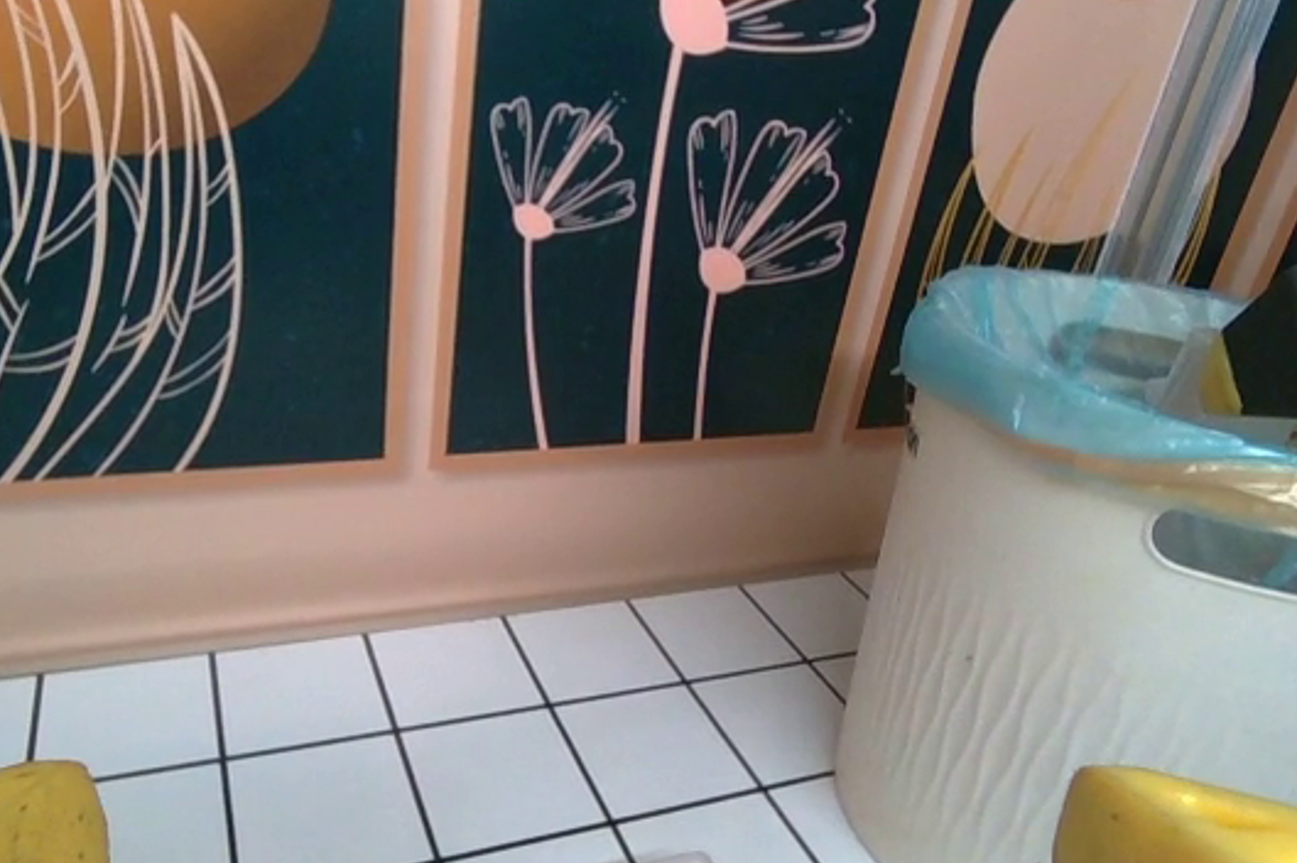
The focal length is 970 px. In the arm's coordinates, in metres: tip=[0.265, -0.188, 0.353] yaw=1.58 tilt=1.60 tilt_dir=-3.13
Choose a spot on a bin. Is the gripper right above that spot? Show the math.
Bin: at (1119, 582)
Where the gripper would land: below the image
Offset right in the image ≈ 0.236 m
Offset up in the image ≈ 0.262 m
Image right, in the arm's axes = (cos(yaw), sin(yaw)) = (cos(1.58), sin(1.58)) = (-0.009, 1.000)
Image up, in the arm's axes = (-sin(yaw), cos(yaw)) = (-1.000, -0.009)
Move = offset right × image right + offset up × image up = 0.236 × (-0.009, 1.000) + 0.262 × (-1.000, -0.009) = (-0.264, 0.234) m
New position = tip + move = (0.265, -0.188) + (-0.264, 0.234) = (0.001, 0.046) m
Distance to move = √((-0.264)² + 0.234²) = 0.353 m
Lined up (within 0.02 m)? 0.353 ≥ 0.02, so no
